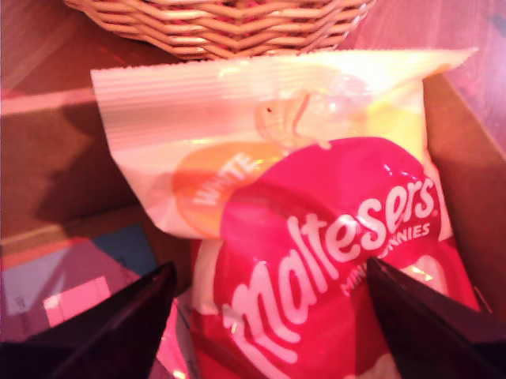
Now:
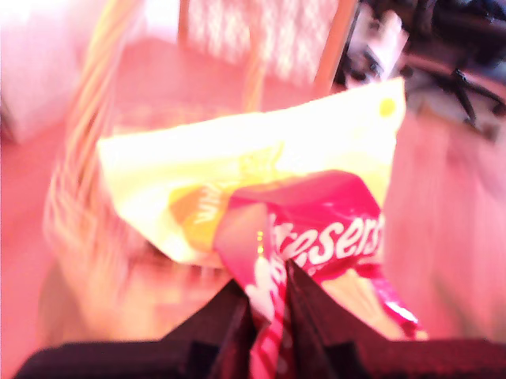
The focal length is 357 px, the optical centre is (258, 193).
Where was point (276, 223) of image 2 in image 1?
moved
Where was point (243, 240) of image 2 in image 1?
moved
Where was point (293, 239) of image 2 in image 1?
moved
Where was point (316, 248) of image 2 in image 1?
moved
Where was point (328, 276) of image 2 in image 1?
moved
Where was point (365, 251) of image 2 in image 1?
moved
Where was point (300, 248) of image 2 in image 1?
moved
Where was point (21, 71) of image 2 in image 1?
out of view
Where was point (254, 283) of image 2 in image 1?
moved
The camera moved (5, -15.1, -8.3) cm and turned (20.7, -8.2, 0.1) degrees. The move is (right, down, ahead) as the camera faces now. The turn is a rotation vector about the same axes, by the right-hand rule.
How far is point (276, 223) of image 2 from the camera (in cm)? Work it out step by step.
Same point in image 1: it moved, so can't triangulate
Estimated depth ~ 11.2 cm
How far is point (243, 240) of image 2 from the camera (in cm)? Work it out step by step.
Same point in image 1: it moved, so can't triangulate
Estimated depth ~ 9.9 cm
